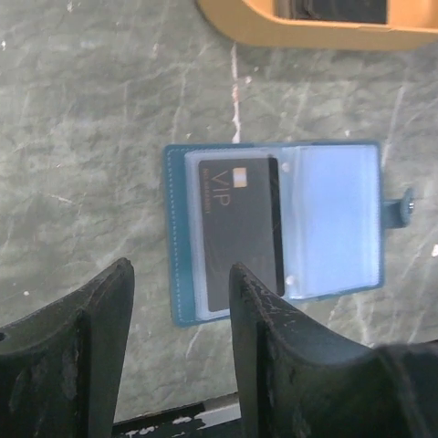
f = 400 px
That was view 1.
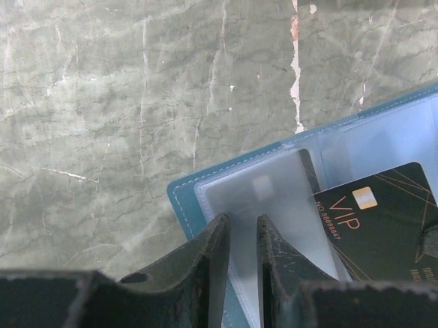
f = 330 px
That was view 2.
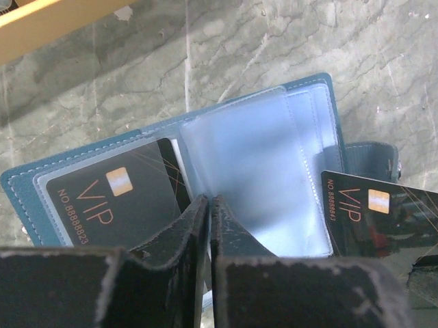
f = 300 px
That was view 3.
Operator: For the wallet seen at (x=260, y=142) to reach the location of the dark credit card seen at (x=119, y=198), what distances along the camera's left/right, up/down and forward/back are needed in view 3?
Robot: left 6.3 cm, down 2.5 cm, back 1.3 cm
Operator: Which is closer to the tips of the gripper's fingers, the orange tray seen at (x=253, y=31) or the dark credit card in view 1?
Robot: the dark credit card
